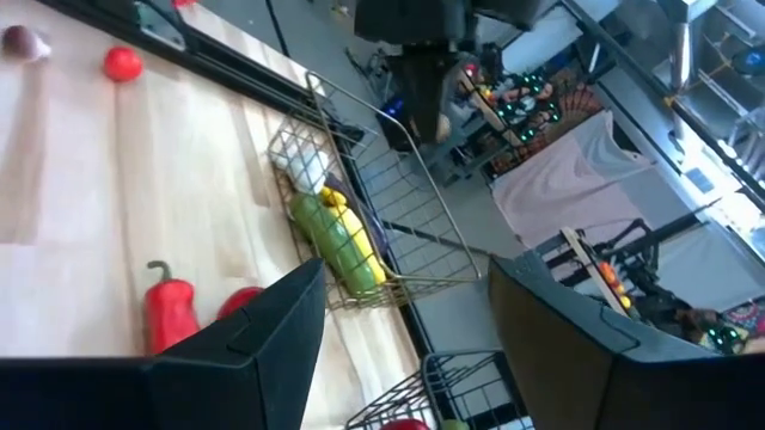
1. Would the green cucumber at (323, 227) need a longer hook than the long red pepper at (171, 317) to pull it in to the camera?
Yes
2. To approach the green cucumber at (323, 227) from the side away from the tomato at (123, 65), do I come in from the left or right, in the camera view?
Right
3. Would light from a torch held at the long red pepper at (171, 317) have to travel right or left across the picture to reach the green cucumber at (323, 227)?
Right
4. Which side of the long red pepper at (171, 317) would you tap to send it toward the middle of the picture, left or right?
Left
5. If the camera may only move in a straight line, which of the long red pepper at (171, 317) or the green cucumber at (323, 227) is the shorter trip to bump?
The long red pepper
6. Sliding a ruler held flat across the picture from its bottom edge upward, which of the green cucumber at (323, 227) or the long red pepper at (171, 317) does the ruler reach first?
The long red pepper
